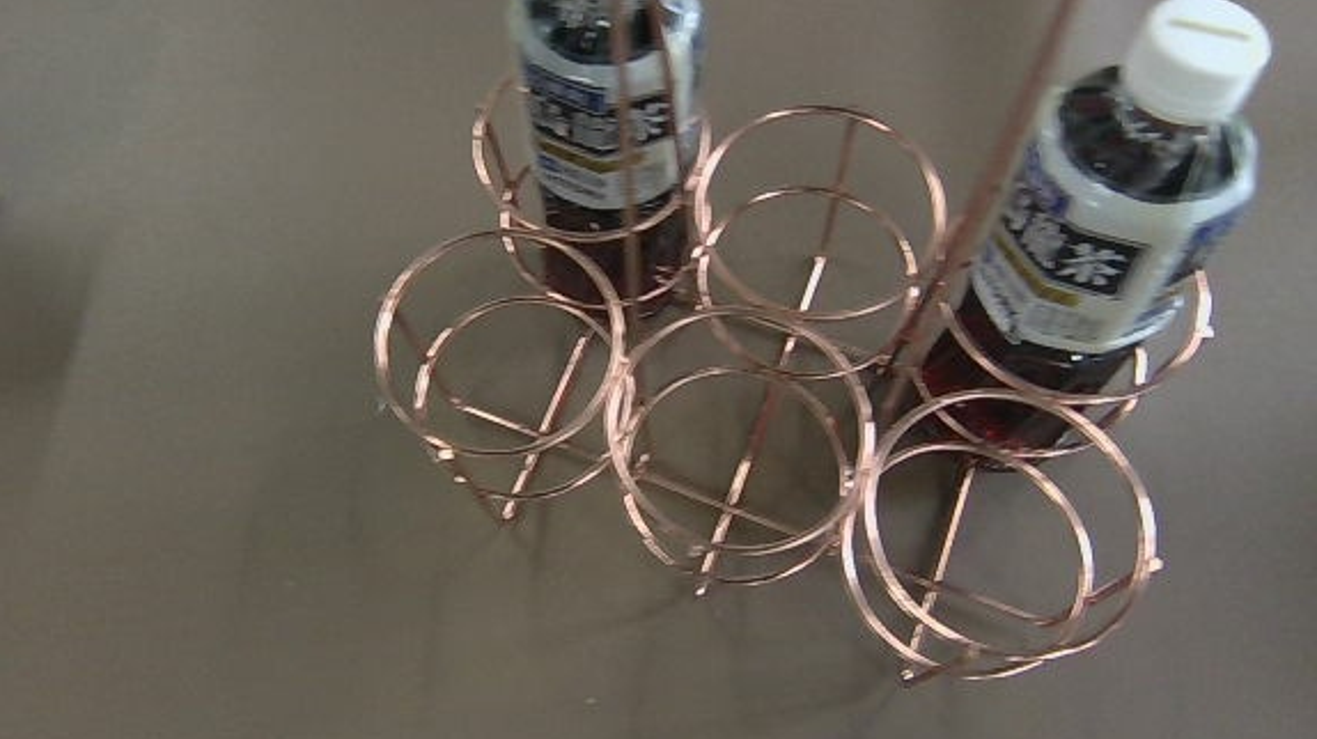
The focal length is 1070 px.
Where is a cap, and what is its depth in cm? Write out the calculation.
Position in the image: (1196, 60)
Edge pixels: (1140, 32), (1251, 88)
Apparent size = √((1251 - 1140)² + (88 - 32)²) = 124 px
Real size ≈ 3.2 cm
Depth = focal length · real size / apparent size = 1070 · 3.2 / 124 = 27.6 cm
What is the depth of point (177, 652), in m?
0.461
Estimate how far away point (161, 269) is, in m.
0.528
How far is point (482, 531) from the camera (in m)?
0.467
